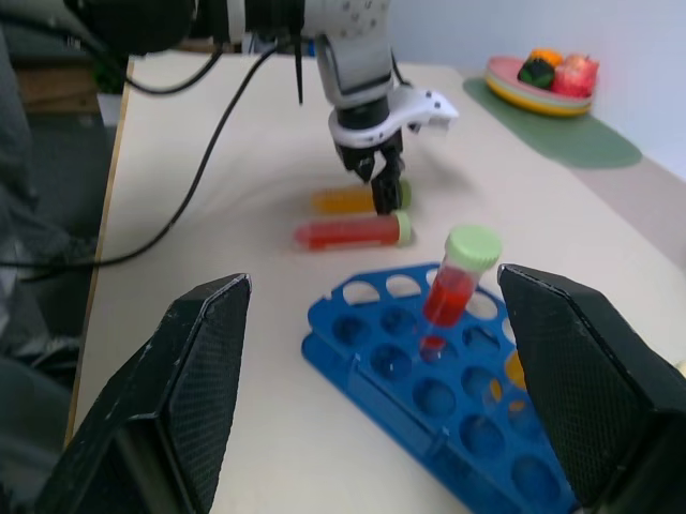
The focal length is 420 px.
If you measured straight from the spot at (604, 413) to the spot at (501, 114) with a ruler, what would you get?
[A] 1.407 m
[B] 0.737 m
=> B
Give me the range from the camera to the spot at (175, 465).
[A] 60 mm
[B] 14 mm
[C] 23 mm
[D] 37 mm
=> A
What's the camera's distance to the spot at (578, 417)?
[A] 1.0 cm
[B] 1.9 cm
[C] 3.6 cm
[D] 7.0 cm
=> D
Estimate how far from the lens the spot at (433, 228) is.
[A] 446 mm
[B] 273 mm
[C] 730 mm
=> A
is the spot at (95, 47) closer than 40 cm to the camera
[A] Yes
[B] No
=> A
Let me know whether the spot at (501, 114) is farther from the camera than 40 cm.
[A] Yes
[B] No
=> A
